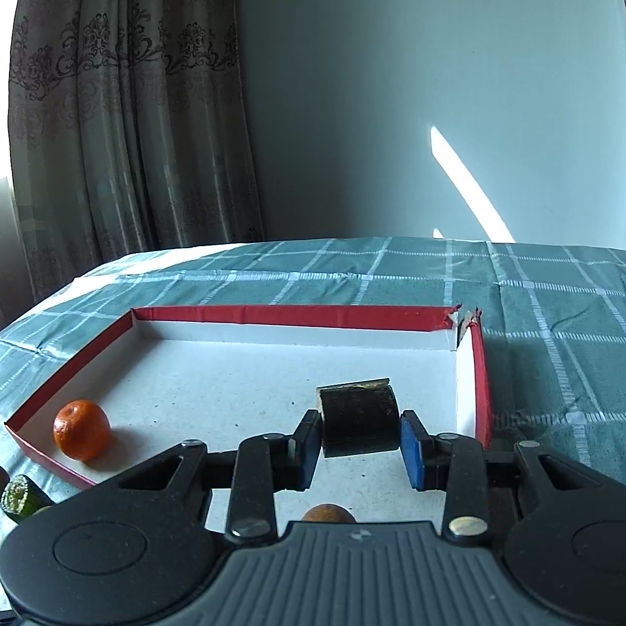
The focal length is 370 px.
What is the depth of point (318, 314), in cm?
29.1
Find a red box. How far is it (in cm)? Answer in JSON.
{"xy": [285, 316], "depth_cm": 29.7}
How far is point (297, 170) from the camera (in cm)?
116.0
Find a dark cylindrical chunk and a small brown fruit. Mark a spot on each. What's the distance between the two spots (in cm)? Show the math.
Dark cylindrical chunk: pixel (358, 419), depth ≈ 12.8 cm
Small brown fruit: pixel (328, 513), depth ≈ 14.4 cm
Offset in the image plane ≈ 4.8 cm
Depth offset = 14.4 - 12.8 = 1.6 cm
Straight-line distance = √(offset in the image plane² + depth offset²) = √(4.8² + 1.6²) = 5.1 cm
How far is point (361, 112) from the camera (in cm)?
96.8
